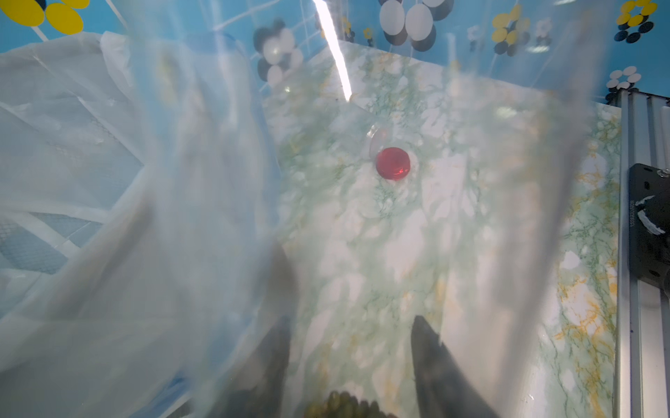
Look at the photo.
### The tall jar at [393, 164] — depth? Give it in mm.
424

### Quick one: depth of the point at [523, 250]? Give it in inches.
13.2

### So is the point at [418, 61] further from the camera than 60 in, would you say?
No.

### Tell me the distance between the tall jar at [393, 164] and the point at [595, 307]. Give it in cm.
31.9

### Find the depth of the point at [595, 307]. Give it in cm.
29.0

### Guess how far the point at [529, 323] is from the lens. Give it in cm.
28.6

